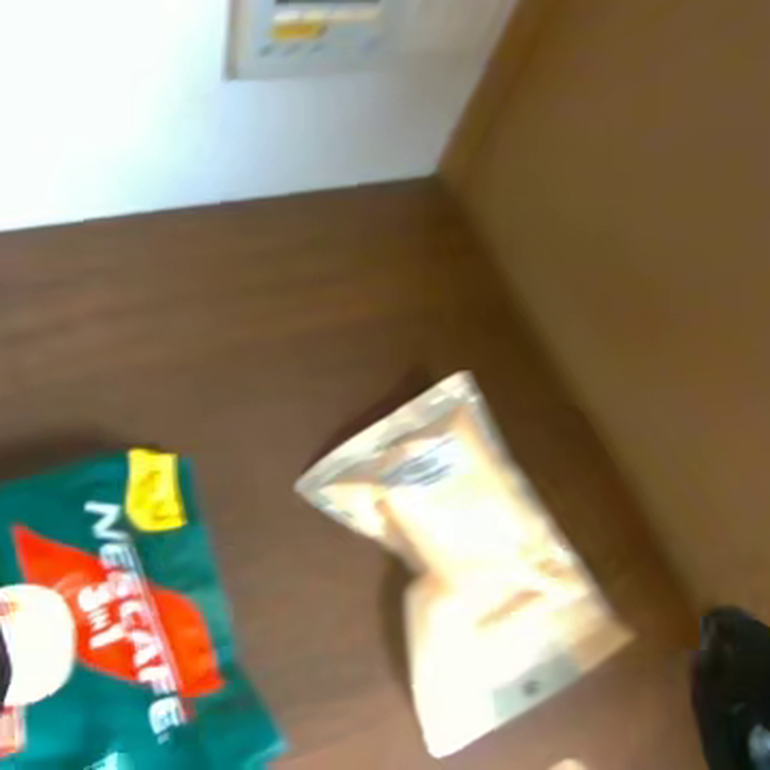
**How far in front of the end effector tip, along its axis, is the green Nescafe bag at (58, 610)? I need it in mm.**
Estimated 194 millimetres.

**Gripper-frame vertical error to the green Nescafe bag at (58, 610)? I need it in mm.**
The gripper should go 176 millimetres down.

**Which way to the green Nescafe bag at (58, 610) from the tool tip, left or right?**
Left, no doubt.

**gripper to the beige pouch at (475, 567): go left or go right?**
Right, as far as I can tell.

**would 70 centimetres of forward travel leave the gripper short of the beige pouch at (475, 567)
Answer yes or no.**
no

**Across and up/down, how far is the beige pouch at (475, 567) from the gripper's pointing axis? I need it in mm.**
Go 84 millimetres right and 243 millimetres down.

